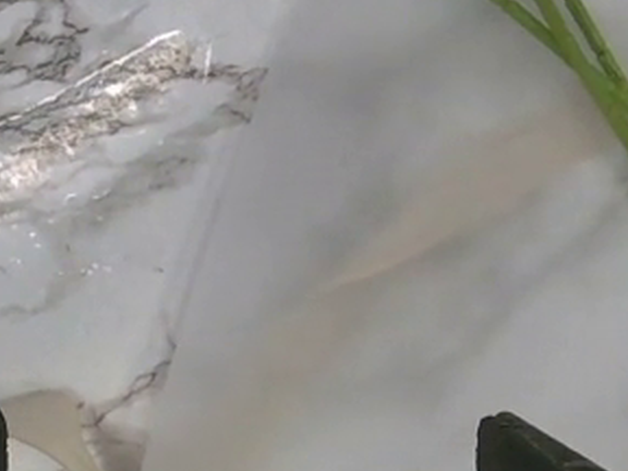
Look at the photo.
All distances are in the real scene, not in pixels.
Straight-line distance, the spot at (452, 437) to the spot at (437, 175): 10 cm.
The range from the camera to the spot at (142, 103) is 29 cm.
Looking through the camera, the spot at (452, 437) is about 32 cm away.
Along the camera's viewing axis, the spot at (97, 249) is 29 cm out.
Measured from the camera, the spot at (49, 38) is 28 cm away.
